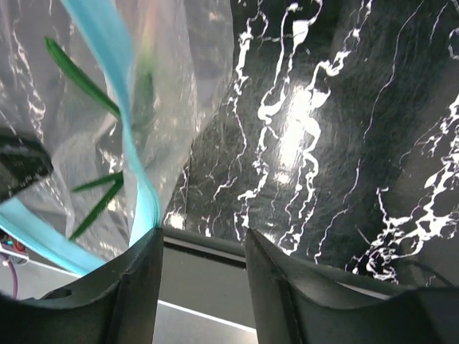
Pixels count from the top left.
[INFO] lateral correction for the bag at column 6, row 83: left
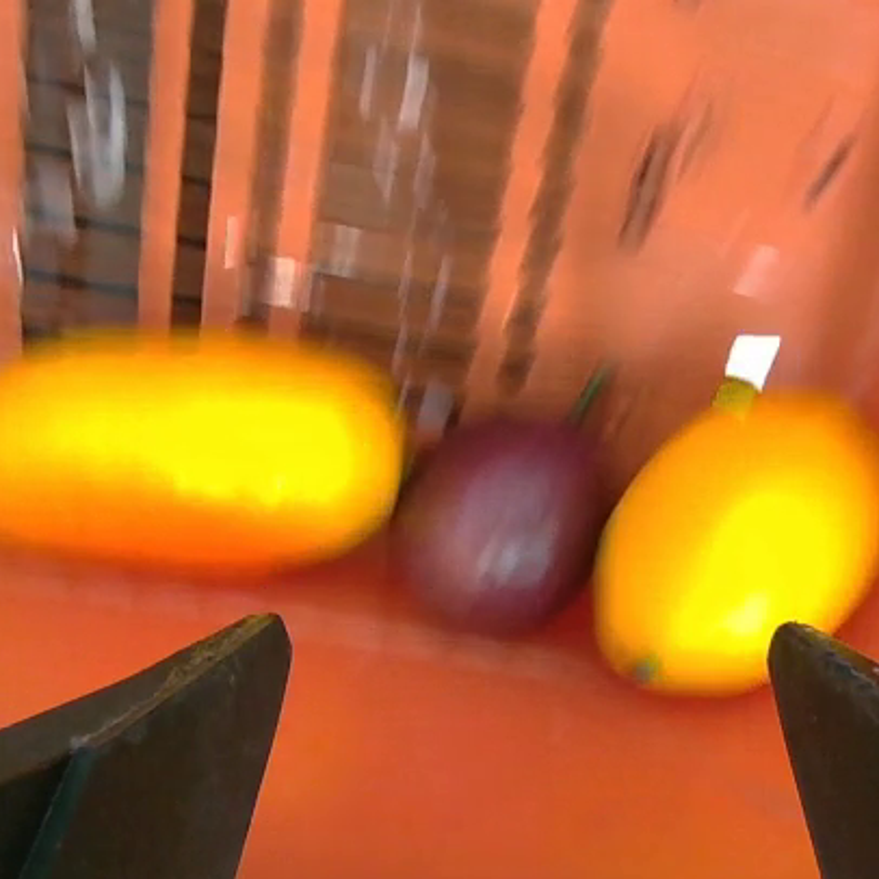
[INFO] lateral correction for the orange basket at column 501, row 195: left
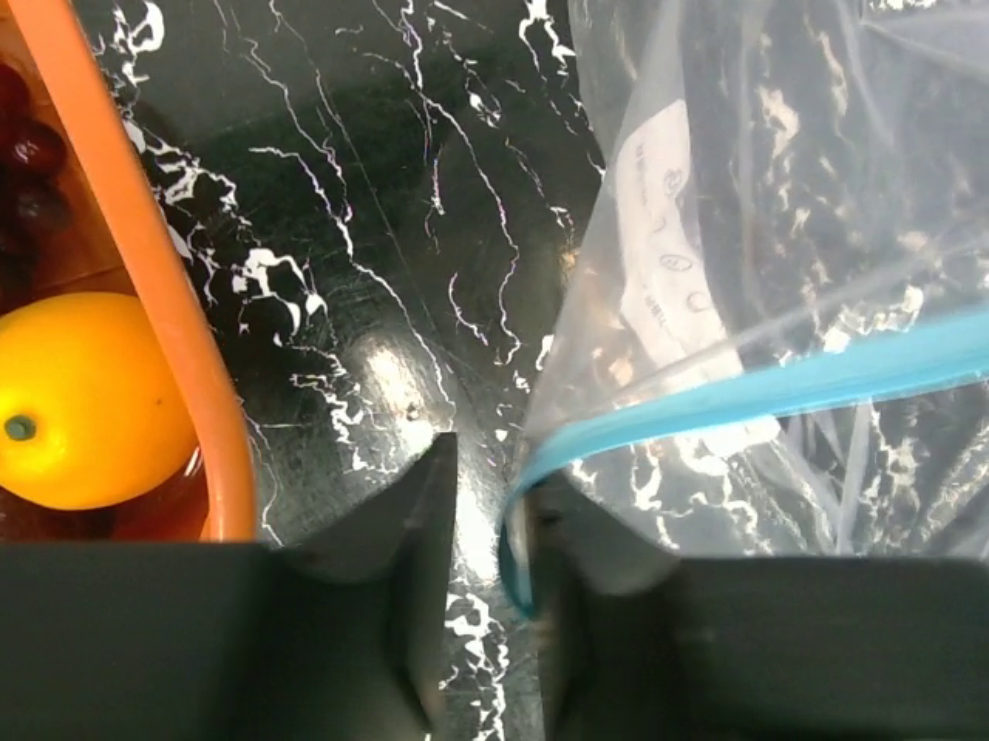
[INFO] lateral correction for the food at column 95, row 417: left
